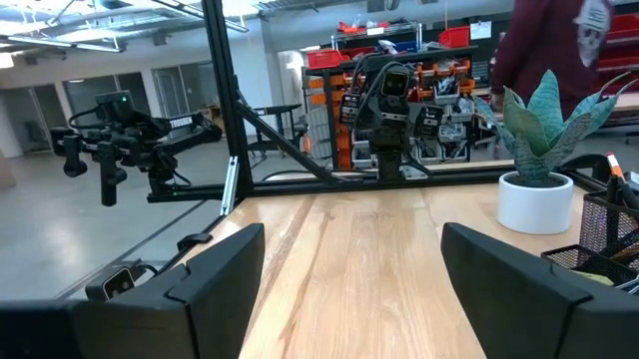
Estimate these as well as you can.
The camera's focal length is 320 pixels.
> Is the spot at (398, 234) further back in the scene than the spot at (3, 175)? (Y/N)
N
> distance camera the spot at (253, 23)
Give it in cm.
Maybe 510.2 centimetres.
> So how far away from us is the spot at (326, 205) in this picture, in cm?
That's 69.6 centimetres.
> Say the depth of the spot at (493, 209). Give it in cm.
The camera is 57.8 centimetres from the spot at (493, 209).
